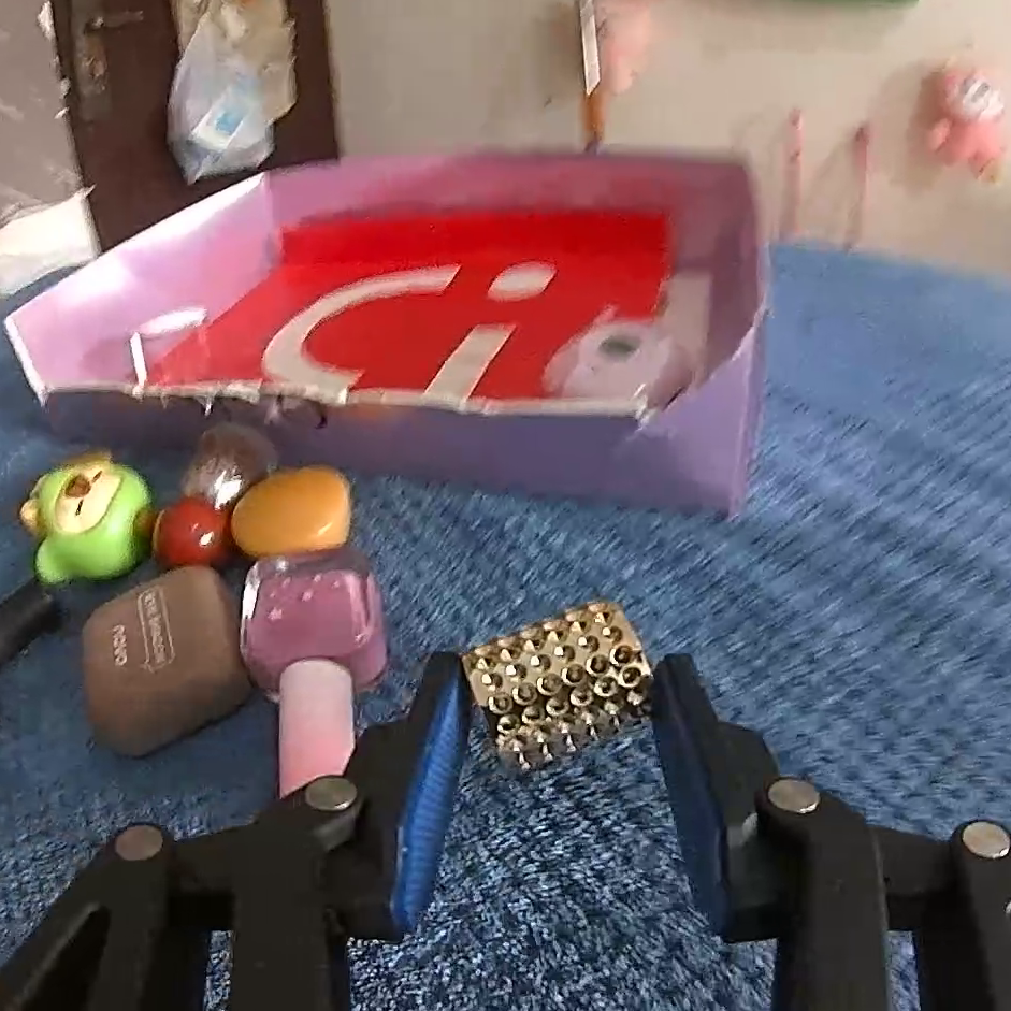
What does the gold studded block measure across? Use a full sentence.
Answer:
Width-wise, the gold studded block comes in at 2.9 centimeters.
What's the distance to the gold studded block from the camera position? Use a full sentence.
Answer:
The gold studded block has a depth from the camera of 10.8 centimeters.
